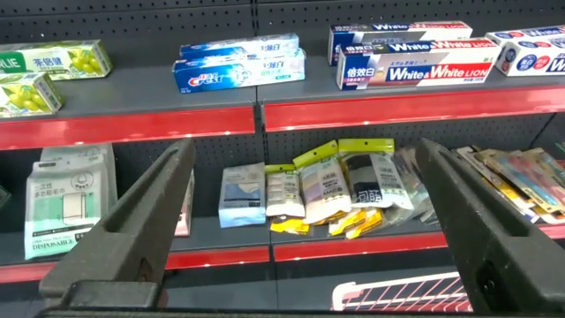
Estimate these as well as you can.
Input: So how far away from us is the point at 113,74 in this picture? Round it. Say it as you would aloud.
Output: Fifty centimetres.
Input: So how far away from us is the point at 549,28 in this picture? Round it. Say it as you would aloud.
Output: Fifty-one centimetres.
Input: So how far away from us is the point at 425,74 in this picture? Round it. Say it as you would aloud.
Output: Forty-four centimetres.
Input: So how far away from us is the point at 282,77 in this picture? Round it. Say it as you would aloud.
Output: Forty-six centimetres.
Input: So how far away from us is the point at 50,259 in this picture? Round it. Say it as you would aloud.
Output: Seventy centimetres.
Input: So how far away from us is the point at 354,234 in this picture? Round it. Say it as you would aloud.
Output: Seventy-two centimetres.
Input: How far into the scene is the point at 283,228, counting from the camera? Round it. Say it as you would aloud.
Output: Seventy-five centimetres.
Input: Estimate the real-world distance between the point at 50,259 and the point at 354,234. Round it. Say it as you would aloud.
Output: Seventy-three centimetres.
